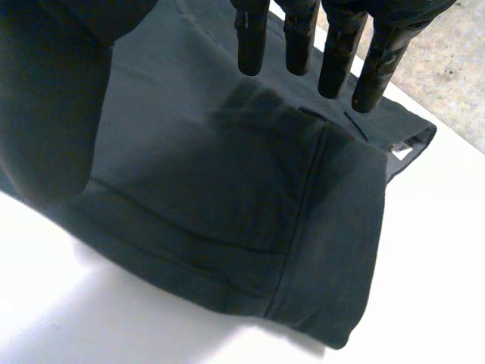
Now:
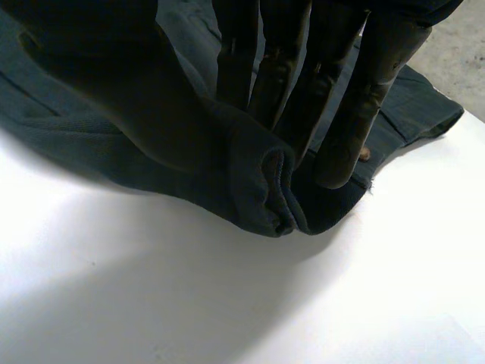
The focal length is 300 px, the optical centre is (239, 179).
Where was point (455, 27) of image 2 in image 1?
[428, 42]
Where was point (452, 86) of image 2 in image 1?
[425, 96]
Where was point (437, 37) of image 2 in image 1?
[412, 50]
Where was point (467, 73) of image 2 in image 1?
[438, 85]
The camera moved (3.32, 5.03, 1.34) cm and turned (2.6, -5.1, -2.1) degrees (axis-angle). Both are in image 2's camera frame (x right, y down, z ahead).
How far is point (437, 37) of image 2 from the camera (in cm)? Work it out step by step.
Match in image 1: (412, 50)
Lens distortion: small
Corrected for the turn = (412, 50) rotated by (-2.6, 5.1, 2.1) degrees = (451, 66)
Disparity in y = 66 - 37 = 29 px
Pixels from centre = 66 - 179 = -113 px
Depth = (focal length * move down - pixels from centre * move ahead) / disparity = (300 * 5.03 - (-113) * 1.34) / 29 = (1509 - (-151.42)) / 29 = 1660.42 / 29 = 57.3 cm
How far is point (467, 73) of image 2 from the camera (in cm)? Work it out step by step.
Match in image 1: (438, 85)
Lens distortion: small
Corrected for the turn = (438, 85) rotated by (-2.6, 5.1, 2.1) degrees = (479, 102)
Disparity in y = 102 - 73 = 29 px
Pixels from centre = 102 - 179 = -77 px
Depth = (focal length * move down - pixels from centre * move ahead) / disparity = (300 * 5.03 - (-77) * 1.34) / 29 = (1509 - (-103.18)) / 29 = 1612.18 / 29 = 55.6 cm
